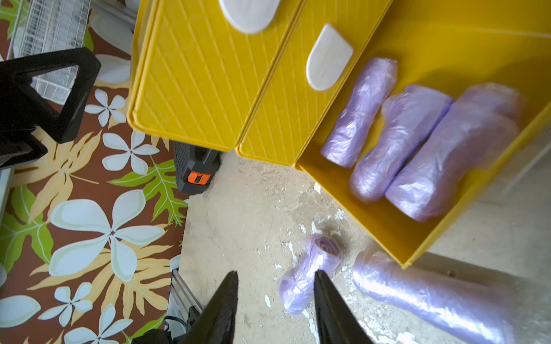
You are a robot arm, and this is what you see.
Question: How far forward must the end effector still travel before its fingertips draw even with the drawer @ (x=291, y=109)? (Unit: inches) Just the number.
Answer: 4.4

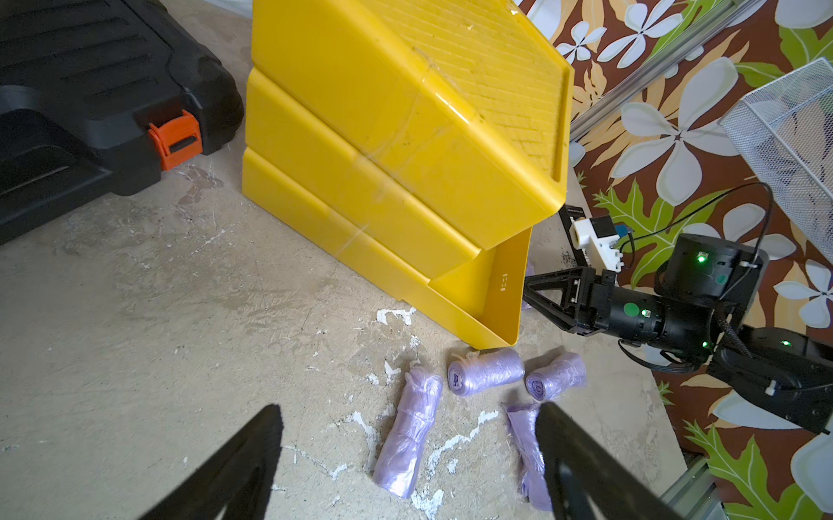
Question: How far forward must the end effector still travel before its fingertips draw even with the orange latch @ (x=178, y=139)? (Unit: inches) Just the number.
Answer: 7.8

